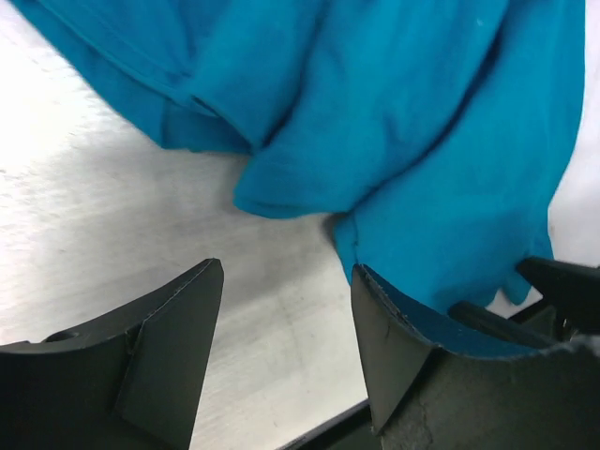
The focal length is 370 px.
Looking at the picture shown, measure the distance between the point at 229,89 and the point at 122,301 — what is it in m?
0.10

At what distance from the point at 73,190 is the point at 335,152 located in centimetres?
10.2

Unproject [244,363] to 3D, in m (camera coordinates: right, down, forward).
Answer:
(-0.028, 0.069, 0.190)

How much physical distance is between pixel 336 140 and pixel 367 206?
0.150ft

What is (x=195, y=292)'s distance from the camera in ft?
0.38

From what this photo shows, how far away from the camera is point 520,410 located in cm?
4.3

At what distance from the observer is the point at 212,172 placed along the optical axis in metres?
0.16

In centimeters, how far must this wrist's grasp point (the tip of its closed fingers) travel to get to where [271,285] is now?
4.1

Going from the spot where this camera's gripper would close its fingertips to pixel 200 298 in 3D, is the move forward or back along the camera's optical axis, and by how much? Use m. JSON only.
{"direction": "back", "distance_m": 0.027}

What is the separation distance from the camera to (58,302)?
0.15m

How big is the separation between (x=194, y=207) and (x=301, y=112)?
0.209 feet

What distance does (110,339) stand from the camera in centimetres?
6.8

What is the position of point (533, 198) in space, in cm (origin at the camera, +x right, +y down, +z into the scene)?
(14.2, -1.9, 21.9)

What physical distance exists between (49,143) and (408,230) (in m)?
0.16

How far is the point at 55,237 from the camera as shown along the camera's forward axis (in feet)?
0.46

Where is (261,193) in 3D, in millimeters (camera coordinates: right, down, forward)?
(-14, -13, 139)

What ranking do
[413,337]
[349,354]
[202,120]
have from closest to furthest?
[413,337], [202,120], [349,354]

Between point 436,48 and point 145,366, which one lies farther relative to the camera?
point 436,48

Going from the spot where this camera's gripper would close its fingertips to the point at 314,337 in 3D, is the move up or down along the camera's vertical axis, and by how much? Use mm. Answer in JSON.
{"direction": "down", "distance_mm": 44}

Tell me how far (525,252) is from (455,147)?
120 millimetres

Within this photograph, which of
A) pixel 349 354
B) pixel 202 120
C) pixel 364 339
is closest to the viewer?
pixel 364 339

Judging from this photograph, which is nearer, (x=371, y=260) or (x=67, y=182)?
(x=67, y=182)

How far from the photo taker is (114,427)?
0.07 metres

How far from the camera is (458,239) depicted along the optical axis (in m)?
0.21

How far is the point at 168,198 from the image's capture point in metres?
0.16

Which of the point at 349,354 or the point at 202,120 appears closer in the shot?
the point at 202,120

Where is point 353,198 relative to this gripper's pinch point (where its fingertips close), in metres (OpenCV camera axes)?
(0.030, -0.031, 0.019)
